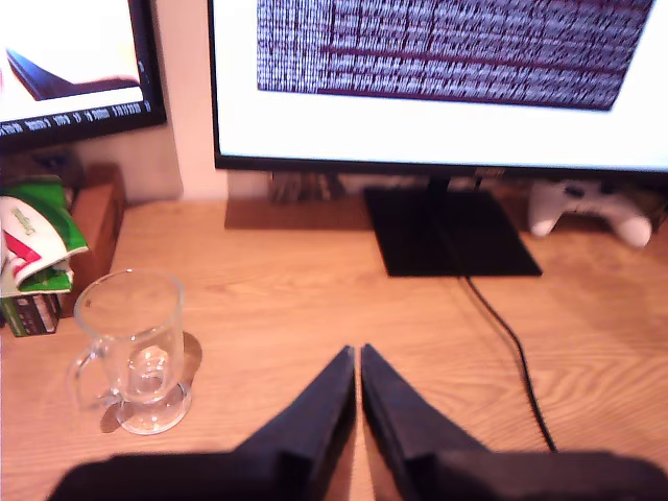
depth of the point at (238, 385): 0.396m.
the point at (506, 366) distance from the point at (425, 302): 0.103m.
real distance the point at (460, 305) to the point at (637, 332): 0.185m.
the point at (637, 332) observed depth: 0.498m.
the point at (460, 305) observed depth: 0.502m.
